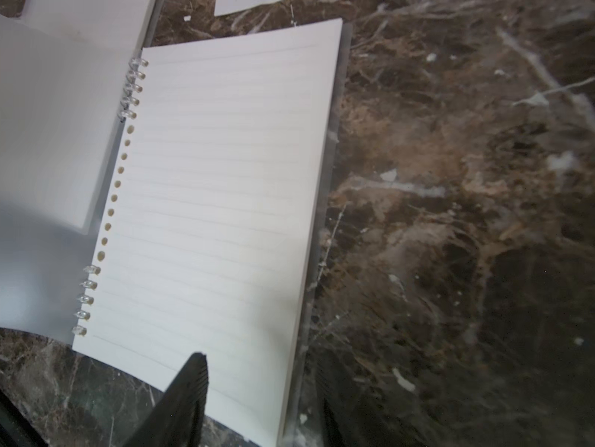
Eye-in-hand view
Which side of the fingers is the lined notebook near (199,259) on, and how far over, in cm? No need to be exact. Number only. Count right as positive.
-4
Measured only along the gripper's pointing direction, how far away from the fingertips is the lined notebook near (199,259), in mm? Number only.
61
